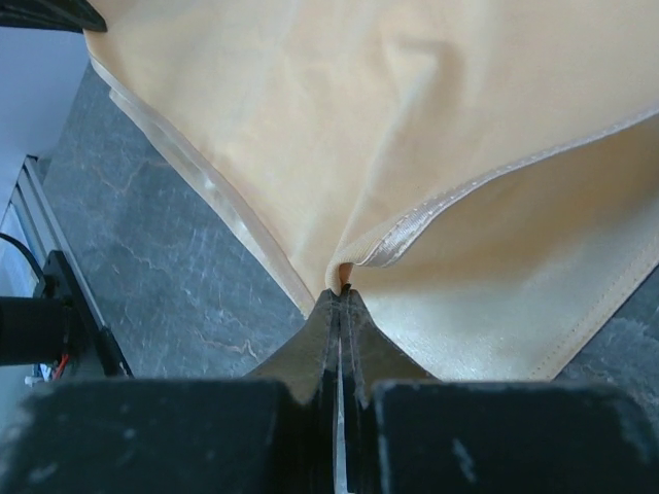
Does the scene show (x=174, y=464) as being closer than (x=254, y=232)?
Yes

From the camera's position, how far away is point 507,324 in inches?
7.20

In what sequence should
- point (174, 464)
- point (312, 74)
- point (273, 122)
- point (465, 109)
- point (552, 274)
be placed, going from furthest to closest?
point (273, 122) → point (312, 74) → point (465, 109) → point (552, 274) → point (174, 464)

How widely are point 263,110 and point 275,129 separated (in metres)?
0.02

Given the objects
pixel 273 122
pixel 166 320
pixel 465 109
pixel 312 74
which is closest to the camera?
pixel 465 109

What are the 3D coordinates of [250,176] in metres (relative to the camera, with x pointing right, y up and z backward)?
(-0.056, 0.050, -0.320)

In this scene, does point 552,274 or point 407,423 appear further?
point 552,274

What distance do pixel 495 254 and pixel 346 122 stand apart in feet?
0.41

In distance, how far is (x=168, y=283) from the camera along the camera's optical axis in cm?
35.3

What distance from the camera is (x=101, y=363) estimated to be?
1.264 ft

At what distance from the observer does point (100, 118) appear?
48.3 centimetres

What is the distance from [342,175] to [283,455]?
232 millimetres

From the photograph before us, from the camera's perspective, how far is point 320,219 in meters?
0.27

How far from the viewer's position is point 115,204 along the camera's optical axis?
0.43 m

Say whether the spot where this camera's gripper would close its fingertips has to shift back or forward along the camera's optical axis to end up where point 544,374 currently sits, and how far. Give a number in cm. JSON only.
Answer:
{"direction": "forward", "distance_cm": 2.1}

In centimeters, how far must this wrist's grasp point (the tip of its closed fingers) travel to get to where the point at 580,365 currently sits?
9.6

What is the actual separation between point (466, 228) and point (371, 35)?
14.1cm

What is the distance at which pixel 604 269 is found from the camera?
163mm

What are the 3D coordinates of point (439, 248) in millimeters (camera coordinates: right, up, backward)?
(51, -1, -206)

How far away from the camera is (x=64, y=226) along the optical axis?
506mm

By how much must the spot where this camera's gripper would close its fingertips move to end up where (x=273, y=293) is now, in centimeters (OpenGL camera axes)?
(-3.8, -1.1, -12.6)

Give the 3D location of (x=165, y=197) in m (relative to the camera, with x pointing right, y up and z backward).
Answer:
(-0.136, 0.041, -0.374)

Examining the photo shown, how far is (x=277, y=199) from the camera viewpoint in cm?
29.7

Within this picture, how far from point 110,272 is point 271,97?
231mm

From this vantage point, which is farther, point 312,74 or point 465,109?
point 312,74

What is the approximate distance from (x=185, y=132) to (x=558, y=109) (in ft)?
0.97

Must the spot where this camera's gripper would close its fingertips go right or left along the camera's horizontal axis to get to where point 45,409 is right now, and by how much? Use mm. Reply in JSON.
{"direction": "left", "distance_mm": 25}
